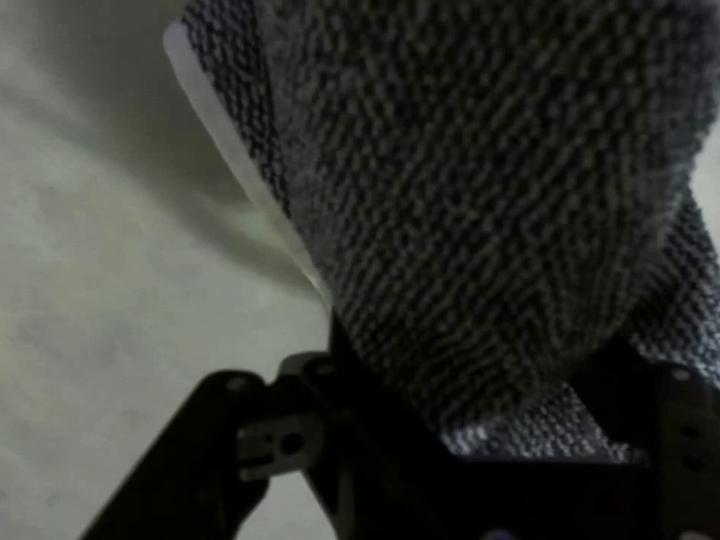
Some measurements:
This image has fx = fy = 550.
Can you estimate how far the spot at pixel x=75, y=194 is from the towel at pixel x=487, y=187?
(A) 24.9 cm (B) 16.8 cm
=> B
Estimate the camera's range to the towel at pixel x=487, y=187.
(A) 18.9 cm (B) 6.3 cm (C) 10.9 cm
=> C
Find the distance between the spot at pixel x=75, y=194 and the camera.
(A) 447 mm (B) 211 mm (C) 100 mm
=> B
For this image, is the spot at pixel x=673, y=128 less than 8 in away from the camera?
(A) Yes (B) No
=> A
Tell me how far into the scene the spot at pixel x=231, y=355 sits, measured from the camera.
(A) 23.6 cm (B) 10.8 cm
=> A
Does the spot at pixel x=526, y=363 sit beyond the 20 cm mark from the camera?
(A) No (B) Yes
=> A
